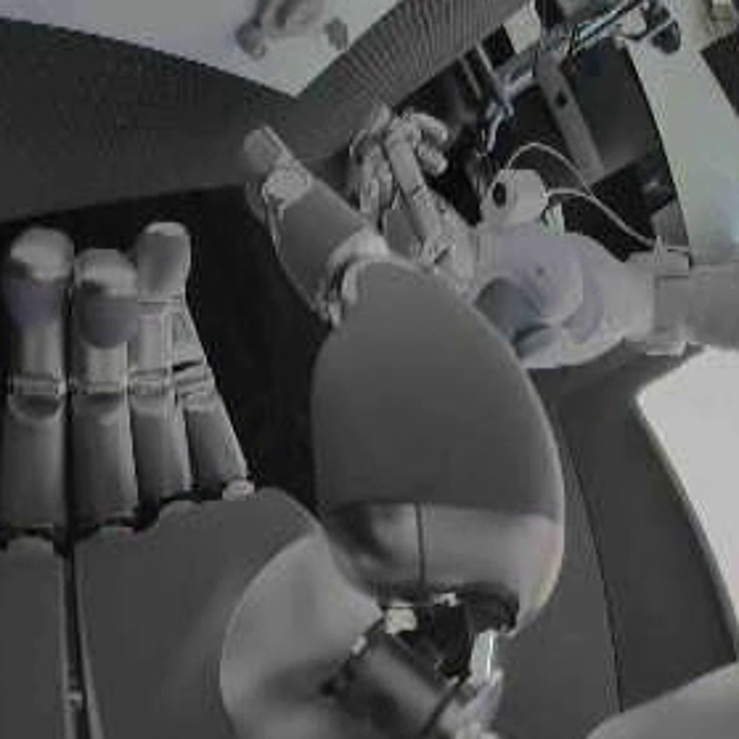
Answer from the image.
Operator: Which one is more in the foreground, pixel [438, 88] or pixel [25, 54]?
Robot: pixel [25, 54]
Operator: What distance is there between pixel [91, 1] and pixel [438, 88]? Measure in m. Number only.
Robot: 1.463
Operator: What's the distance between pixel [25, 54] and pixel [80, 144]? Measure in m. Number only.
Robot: 0.104
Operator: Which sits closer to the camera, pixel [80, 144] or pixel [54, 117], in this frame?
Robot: pixel [54, 117]
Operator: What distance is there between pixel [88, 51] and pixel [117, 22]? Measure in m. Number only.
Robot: 0.024
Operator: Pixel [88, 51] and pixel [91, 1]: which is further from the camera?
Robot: pixel [88, 51]
